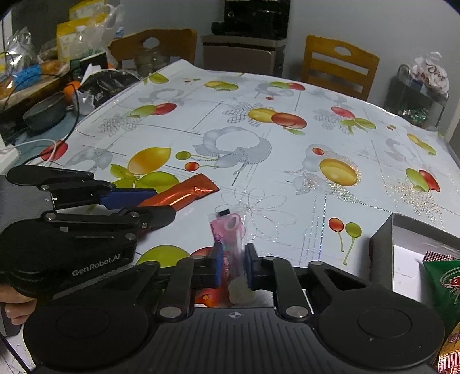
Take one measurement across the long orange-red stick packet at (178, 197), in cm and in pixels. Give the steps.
Real size ≈ 2.3 cm
Edges: (172, 186), (183, 207)
Size in pixels = √((183 − 172)² + (207 − 186)²) = 24 px
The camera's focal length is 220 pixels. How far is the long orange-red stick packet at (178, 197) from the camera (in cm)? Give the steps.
Distance from the camera = focal length × real size ÷ size in pixels = 220 × 2.3 ÷ 24 = 21.1 cm
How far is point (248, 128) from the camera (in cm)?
31.5
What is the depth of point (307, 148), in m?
0.285
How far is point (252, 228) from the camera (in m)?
0.192
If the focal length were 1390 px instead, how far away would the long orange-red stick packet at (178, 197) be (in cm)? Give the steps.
Distance from the camera = focal length × real size ÷ size in pixels = 1390 × 2.3 ÷ 24 = 133.2 cm
